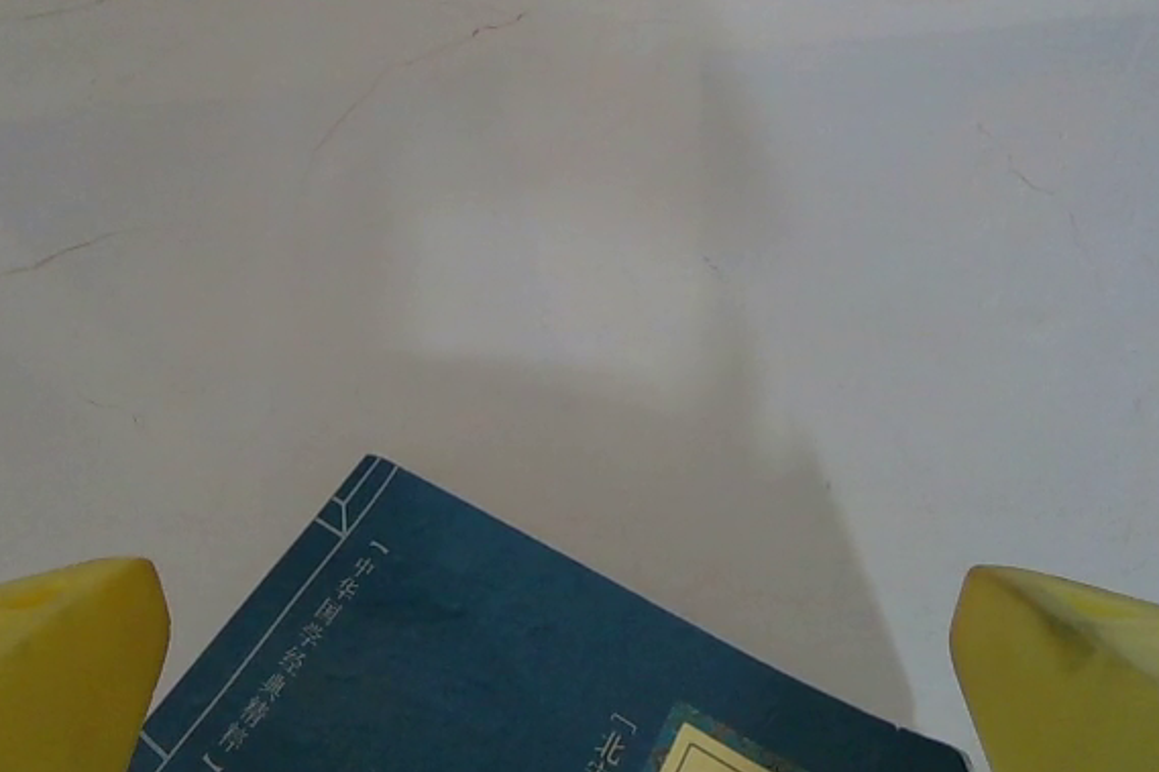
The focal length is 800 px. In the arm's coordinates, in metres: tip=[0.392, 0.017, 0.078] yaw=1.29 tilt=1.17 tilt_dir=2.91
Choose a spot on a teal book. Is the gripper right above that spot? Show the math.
Teal book: pixel (516, 685)
Going straight down, the gripper lands at: (599, 714)
Offset right in the image ≈ -0.015 m
Offset up in the image ≈ 0.006 m
Image right, in the arm's axes = (cos(yaw), sin(yaw)) = (cos(1.29), sin(1.29)) = (0.277, 0.961)
Image up, in the arm's axes = (-sin(yaw), cos(yaw)) = (-0.961, 0.277)
Move = offset right × image right + offset up × image up = -0.015 × (0.277, 0.961) + 0.006 × (-0.961, 0.277) = (-0.010, -0.013) m
New position = tip + move = (0.392, 0.017) + (-0.010, -0.013) = (0.382, 0.004) m
Distance to move = √((-0.010)² + (-0.013)²) = 0.016 m
Lined up (within 0.02 m)? 0.016 < 0.02, so yes
